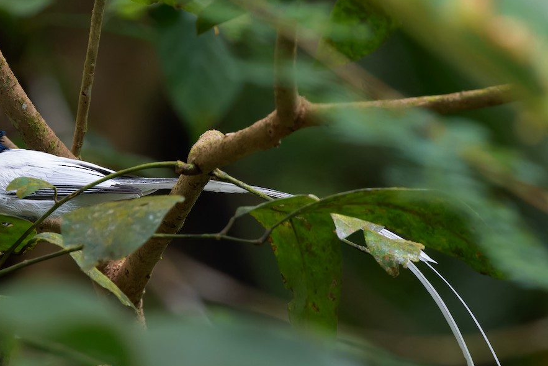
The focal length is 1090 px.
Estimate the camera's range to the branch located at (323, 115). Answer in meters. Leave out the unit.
0.604
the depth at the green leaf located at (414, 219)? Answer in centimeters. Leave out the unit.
64.1
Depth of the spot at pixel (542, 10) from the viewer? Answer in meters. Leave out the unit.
0.408
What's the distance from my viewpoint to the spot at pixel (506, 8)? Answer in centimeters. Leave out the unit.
40.8
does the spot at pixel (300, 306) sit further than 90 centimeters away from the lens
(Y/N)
N
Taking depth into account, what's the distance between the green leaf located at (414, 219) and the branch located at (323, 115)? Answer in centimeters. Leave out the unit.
8.9
